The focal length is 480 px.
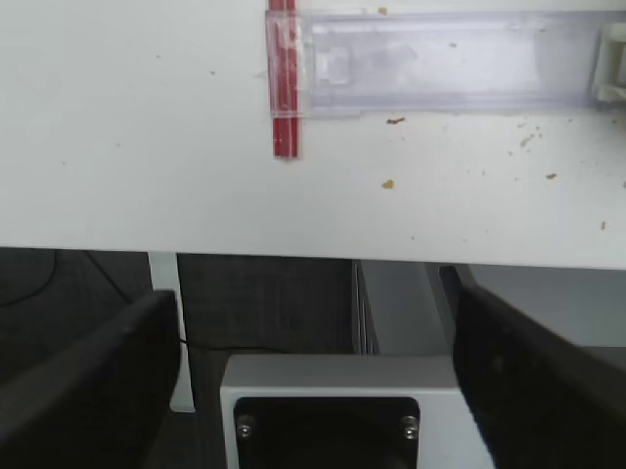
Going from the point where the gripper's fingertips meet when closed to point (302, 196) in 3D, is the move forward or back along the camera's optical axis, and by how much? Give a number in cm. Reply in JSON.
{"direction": "forward", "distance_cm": 9.0}

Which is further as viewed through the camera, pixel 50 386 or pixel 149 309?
pixel 149 309

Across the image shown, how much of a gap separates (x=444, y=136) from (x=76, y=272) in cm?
124.4

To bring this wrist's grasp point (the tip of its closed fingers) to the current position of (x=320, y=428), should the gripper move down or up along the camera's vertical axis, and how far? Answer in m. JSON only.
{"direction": "down", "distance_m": 0.064}

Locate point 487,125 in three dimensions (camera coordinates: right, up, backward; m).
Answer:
(0.070, 0.035, -0.194)

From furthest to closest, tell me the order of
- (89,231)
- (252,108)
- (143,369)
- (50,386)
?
1. (89,231)
2. (252,108)
3. (143,369)
4. (50,386)

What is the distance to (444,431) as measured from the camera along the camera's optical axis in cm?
22.0

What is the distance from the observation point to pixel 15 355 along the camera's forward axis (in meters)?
1.367

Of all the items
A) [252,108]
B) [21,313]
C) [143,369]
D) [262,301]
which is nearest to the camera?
[143,369]

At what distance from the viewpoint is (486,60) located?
0.601ft

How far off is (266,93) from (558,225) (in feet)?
0.447

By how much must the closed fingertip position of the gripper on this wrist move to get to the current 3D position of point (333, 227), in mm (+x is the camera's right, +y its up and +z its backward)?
(8, 21, -94)

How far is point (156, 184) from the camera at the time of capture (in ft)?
0.702

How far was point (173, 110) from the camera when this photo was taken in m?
0.201

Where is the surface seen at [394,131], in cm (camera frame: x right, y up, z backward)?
(3.3, 3.3, -19.8)

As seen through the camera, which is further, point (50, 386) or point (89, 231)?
point (89, 231)

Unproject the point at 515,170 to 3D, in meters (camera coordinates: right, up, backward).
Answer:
(0.084, 0.017, -0.200)

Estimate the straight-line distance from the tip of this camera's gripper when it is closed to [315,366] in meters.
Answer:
0.118

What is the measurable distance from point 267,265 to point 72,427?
1.097 m

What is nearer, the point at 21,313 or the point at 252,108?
the point at 252,108

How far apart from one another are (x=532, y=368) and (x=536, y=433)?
10 millimetres

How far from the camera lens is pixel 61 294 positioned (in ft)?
4.162

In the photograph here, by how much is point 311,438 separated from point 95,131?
0.523ft

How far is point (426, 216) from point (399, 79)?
0.198 ft

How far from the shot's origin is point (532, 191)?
0.202 metres

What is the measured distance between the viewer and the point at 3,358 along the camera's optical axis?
1.374m

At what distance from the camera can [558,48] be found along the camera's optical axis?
180 millimetres
